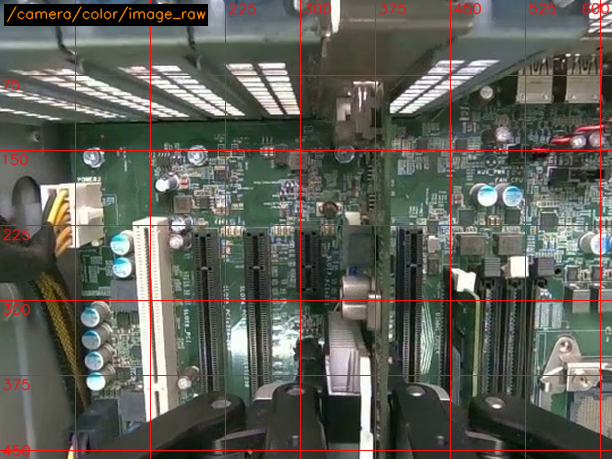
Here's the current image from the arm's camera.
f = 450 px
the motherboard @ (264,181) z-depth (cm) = 18.0
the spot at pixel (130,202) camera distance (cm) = 18.3
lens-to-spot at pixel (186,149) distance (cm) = 17.9
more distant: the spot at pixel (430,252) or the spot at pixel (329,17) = spot at pixel (430,252)
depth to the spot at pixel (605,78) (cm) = 15.7
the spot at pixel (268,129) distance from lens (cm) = 17.7
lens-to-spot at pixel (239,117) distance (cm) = 17.1
